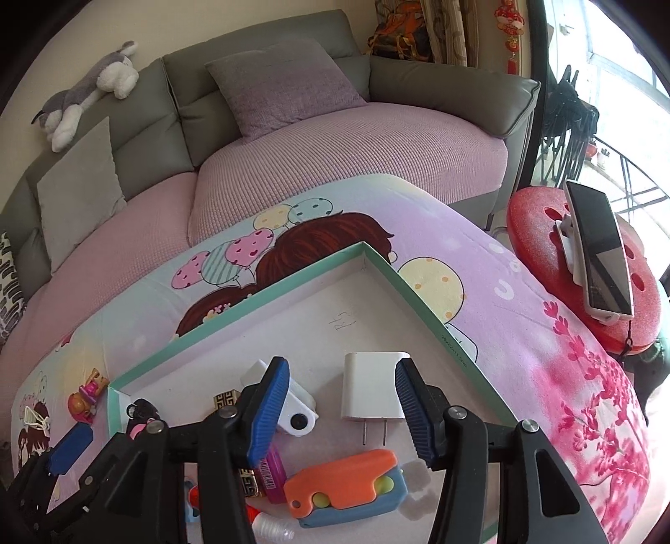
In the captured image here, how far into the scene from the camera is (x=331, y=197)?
0.322 m

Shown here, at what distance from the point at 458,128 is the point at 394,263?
0.529m

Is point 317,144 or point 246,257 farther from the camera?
point 317,144

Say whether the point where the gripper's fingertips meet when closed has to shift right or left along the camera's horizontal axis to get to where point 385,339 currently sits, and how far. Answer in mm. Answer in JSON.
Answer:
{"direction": "right", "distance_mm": 33}

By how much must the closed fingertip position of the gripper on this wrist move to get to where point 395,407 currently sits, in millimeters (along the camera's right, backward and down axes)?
(31, -6, 28)

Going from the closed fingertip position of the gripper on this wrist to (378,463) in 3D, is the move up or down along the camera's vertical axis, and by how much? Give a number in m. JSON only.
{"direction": "down", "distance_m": 0.058}

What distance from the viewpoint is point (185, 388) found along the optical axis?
18.7 cm

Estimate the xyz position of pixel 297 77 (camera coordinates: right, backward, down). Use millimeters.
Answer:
(-127, -560, -657)

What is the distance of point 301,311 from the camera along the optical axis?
0.215 metres

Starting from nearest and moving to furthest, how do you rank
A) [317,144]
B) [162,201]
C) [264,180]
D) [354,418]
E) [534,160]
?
[354,418], [264,180], [317,144], [162,201], [534,160]

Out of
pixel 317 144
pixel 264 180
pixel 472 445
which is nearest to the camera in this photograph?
pixel 472 445

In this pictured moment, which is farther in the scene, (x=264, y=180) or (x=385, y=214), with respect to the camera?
(x=264, y=180)

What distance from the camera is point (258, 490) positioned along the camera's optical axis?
0.124 metres

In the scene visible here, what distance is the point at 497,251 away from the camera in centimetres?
22.6

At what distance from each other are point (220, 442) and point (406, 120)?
69.0 cm

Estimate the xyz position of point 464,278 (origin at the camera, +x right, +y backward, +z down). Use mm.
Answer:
(109, -207, -15)

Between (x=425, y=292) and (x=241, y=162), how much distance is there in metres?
0.497

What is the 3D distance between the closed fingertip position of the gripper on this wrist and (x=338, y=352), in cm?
6.0

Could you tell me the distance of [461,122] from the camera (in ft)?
1.686

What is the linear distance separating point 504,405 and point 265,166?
1.658ft

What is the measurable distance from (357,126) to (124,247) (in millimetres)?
593

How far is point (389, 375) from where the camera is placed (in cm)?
14.7

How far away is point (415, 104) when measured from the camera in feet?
2.104

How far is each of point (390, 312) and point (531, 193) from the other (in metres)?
0.321

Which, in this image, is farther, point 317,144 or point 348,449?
point 317,144

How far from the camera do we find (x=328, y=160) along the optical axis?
1.379ft

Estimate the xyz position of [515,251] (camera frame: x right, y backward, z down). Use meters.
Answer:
(0.206, -0.248, -0.051)
